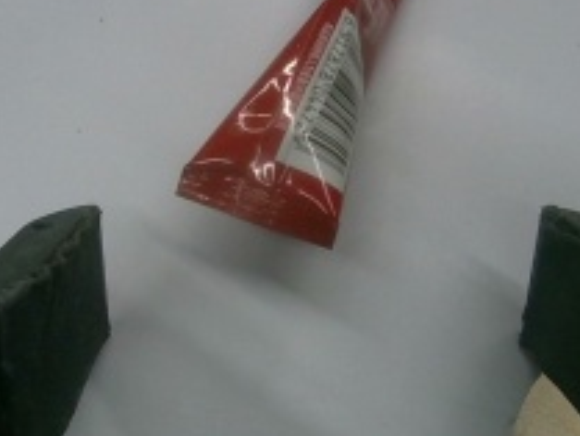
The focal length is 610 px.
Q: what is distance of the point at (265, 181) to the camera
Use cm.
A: 9.6 centimetres
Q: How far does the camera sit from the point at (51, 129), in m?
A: 0.123 metres
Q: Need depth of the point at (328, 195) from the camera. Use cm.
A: 9.7 centimetres
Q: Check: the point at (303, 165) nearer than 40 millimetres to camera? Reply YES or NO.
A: NO
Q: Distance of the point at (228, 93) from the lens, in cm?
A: 12.9 centimetres
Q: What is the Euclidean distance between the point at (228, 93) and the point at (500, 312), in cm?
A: 7.0 centimetres
